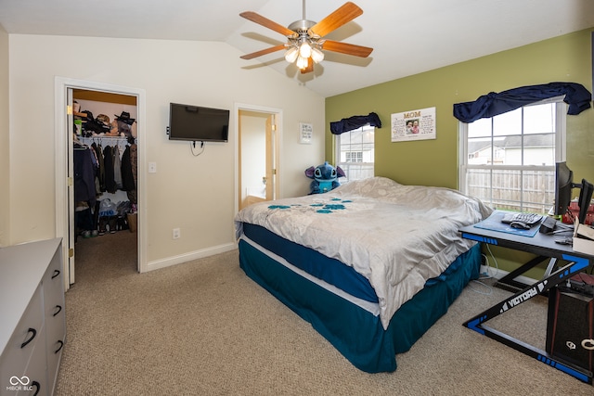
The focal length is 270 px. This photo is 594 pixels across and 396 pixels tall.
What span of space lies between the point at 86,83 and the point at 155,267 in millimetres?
2028

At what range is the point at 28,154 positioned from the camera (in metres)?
2.43

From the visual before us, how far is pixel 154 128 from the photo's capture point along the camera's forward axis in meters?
3.04

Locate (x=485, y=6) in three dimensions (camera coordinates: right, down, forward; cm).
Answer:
(159, -161, 226)

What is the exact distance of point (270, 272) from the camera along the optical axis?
252cm

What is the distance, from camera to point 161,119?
3084 millimetres

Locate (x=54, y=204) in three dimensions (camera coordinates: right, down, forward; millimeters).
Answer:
(-2313, 62, 2559)

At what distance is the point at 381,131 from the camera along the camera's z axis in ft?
12.8

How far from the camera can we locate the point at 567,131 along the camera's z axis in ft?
8.07

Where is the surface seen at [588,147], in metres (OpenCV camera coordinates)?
(2.55, -0.44, 2.34)

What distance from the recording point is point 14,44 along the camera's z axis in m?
2.33

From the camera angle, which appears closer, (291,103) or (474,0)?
(474,0)

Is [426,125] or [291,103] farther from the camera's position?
[291,103]

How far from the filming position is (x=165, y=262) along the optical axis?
126 inches

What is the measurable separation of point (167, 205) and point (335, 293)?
2.33 m

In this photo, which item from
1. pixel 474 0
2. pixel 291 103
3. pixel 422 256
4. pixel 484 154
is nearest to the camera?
pixel 422 256

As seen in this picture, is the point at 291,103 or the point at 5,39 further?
the point at 291,103

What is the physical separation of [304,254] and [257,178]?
12.5ft

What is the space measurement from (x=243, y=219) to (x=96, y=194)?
9.46 feet

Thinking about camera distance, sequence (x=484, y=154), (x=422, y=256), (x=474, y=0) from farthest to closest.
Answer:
(x=484, y=154), (x=474, y=0), (x=422, y=256)

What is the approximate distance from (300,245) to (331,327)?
63 cm

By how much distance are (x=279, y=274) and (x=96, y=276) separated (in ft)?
6.92

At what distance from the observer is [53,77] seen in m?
2.48
